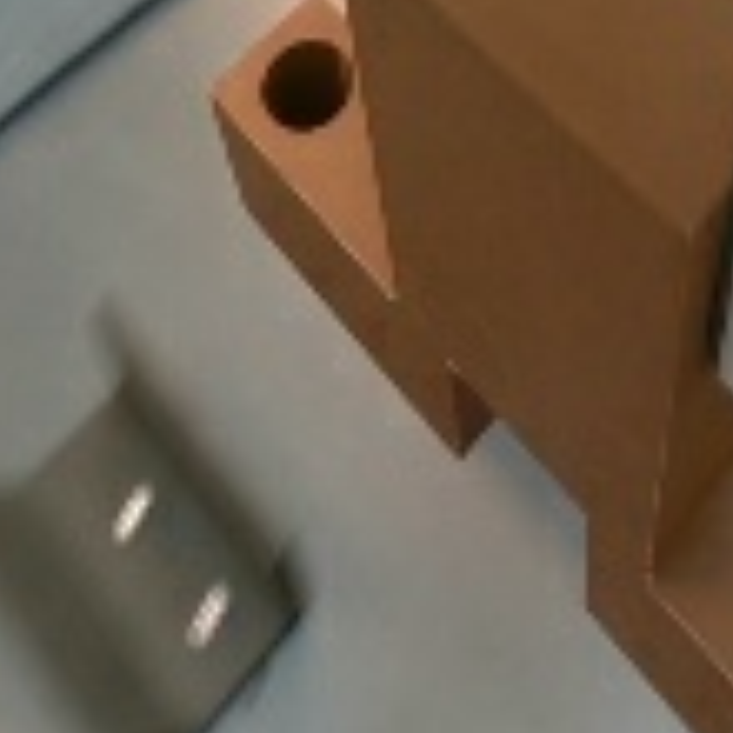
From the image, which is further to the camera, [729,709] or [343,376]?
[343,376]

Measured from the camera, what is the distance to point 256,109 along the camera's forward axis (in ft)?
0.74

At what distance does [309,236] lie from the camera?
224 millimetres

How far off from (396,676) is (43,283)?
0.23 meters

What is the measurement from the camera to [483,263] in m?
0.16

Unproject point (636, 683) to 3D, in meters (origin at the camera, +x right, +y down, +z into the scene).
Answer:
(0.107, 0.094, 0.400)

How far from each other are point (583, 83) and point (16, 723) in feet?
1.21

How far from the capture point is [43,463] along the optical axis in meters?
0.47

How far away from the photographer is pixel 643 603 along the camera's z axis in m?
0.17

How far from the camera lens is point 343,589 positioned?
0.43 metres

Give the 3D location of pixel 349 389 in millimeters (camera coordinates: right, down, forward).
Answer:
(-6, 8, 472)

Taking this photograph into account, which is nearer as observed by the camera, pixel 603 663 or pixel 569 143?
pixel 569 143

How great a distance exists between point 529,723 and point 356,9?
29.5 centimetres

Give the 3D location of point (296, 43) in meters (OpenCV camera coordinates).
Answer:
(-0.015, -0.053, 0.234)

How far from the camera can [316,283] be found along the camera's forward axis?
0.781 feet

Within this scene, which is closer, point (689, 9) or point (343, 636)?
point (689, 9)

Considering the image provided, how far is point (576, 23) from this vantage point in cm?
12.4

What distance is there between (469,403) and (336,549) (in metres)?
0.24

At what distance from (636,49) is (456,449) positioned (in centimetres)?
10.6

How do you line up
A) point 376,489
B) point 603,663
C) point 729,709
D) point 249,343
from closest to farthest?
1. point 729,709
2. point 603,663
3. point 376,489
4. point 249,343

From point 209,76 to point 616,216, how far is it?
1.536 feet

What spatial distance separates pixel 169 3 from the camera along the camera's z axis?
588 millimetres

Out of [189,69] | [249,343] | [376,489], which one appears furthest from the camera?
[189,69]
